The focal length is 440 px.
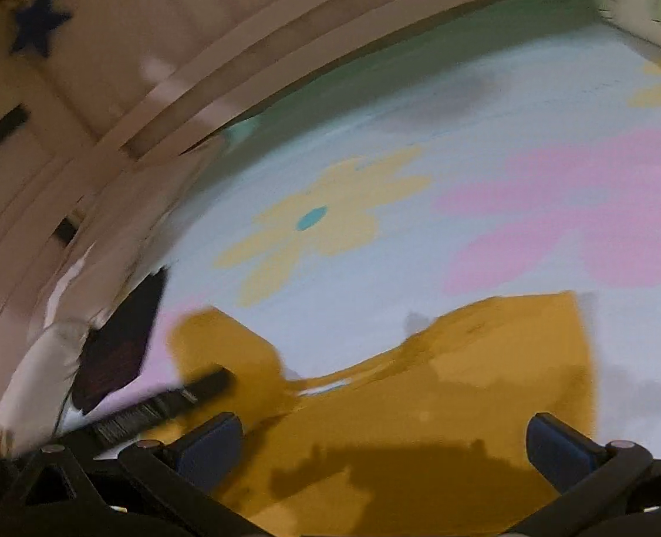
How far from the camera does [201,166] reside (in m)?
1.119

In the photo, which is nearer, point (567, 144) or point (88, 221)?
point (567, 144)

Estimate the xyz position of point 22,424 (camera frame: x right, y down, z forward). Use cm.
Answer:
(-57.1, 25.1, 61.3)

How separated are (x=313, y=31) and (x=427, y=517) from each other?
1.036 meters

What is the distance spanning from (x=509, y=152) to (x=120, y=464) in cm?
46.6

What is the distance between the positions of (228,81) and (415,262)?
0.916 meters

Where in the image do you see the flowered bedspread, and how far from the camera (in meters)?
(588,214), 0.320 meters

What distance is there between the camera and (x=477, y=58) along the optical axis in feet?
2.220

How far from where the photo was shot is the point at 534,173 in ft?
1.300

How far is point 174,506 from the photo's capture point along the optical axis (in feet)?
0.214

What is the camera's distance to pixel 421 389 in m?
0.287

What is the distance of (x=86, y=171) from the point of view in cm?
121.6

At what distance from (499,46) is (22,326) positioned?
1.225 m

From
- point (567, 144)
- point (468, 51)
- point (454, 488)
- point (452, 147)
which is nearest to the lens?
point (454, 488)

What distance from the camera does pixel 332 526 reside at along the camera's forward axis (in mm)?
254

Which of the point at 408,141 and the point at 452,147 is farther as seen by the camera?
the point at 408,141

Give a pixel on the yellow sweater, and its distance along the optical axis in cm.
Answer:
(441, 402), 27.0 cm

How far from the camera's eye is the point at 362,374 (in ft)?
1.129

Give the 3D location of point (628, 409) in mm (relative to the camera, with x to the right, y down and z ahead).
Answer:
(170, 78, 200)
